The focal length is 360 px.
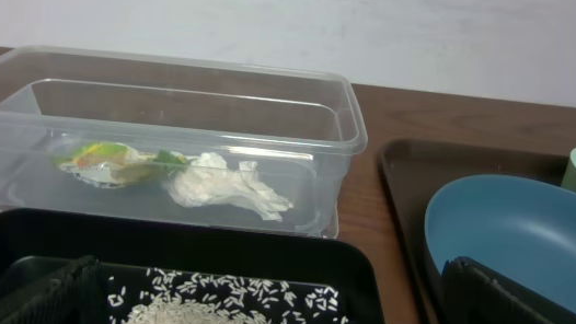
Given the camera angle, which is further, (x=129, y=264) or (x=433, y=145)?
(x=433, y=145)

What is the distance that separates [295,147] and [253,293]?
0.109 m

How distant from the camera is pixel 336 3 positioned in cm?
53.2

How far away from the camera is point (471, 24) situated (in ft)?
1.803

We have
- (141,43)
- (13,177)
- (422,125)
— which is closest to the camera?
(13,177)

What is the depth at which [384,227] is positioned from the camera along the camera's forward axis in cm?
33.0

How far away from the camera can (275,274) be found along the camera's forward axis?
0.871 ft

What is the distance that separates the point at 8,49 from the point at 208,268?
0.561 m

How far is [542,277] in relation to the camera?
299 mm

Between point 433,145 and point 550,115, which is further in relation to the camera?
point 550,115

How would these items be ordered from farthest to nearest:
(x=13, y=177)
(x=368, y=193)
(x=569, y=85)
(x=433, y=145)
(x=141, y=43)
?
(x=569, y=85), (x=141, y=43), (x=433, y=145), (x=368, y=193), (x=13, y=177)

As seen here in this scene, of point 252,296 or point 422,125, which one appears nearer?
point 252,296

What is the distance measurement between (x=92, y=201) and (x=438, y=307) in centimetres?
28.1

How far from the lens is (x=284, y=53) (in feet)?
1.881

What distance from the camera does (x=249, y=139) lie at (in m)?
0.247

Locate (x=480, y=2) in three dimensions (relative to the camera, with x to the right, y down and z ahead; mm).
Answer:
(287, -239, 532)

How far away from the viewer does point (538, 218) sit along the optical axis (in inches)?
13.16

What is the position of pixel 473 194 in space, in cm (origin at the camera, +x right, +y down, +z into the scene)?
(16.9, 2.9, 33.1)

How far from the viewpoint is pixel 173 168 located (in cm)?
27.3

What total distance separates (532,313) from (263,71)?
1.052ft

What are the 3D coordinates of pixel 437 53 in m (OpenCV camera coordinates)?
(0.240, -0.176, 0.574)

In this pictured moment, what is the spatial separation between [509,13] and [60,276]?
0.653 meters

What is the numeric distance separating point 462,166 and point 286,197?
0.242 meters
